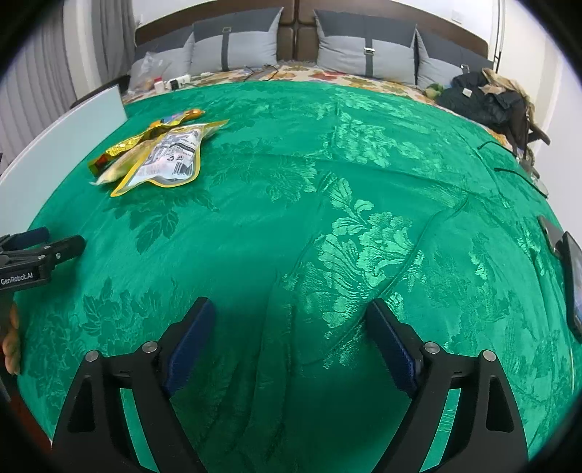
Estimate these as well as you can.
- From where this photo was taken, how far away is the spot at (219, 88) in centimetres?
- 42.8 cm.
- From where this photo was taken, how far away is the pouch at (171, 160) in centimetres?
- 18.1 cm.
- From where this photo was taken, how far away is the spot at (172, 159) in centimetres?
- 18.2 cm.
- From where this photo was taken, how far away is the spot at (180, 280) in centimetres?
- 12.9 cm.
